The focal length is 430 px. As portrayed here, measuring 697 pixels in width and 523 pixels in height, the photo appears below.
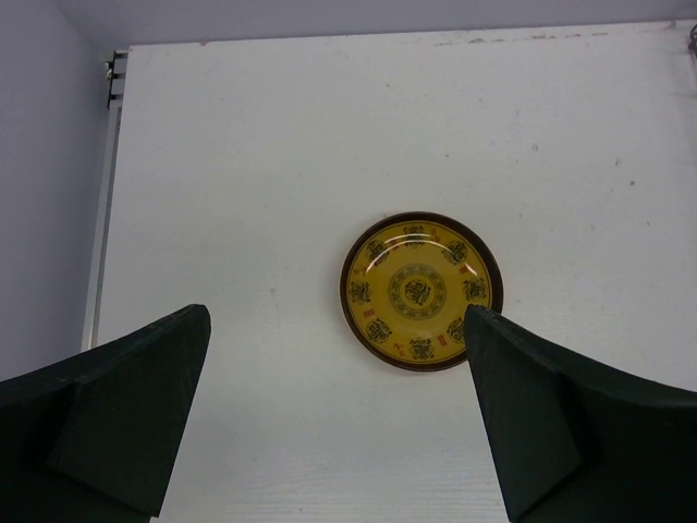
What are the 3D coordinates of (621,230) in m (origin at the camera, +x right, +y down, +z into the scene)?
(0.279, -0.038, 0.435)

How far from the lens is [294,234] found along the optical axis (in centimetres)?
44.2

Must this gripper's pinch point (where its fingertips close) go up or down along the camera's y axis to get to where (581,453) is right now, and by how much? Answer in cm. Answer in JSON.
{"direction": "down", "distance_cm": 1.7}

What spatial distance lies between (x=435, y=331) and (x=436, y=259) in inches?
2.71

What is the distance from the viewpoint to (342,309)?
0.421 meters

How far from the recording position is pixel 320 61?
1.626 ft

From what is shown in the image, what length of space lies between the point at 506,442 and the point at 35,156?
1.575 feet

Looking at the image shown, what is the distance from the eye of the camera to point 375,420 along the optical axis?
1.298 ft

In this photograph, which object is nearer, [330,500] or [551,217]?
[330,500]

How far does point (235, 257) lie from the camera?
0.438 meters

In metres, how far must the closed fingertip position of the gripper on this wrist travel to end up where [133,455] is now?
0.073

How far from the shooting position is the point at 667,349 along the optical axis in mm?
405

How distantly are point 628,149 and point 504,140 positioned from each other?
134 mm

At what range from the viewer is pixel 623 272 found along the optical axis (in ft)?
1.392

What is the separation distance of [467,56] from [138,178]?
0.399m

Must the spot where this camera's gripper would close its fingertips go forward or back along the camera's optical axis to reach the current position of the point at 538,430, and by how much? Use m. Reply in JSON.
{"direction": "back", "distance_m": 0.058}

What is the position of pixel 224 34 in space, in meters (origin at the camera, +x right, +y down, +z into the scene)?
(-0.151, -0.277, 0.502)

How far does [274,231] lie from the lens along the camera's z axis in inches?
17.47

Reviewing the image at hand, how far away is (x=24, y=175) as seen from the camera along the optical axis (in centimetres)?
39.4

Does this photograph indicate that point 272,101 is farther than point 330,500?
Yes

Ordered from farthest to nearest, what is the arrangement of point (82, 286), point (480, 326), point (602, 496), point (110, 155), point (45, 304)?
point (110, 155)
point (82, 286)
point (45, 304)
point (480, 326)
point (602, 496)

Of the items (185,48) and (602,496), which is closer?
(602,496)

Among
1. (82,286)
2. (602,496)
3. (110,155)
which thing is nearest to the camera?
(602,496)

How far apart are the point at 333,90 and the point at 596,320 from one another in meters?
0.370

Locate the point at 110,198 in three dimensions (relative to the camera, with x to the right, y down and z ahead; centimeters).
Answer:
(-26.3, -7.5, 46.1)

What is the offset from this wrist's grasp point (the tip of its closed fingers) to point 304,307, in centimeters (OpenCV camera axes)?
(-4.1, 2.4, 27.4)

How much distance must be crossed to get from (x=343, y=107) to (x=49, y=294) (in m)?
0.363
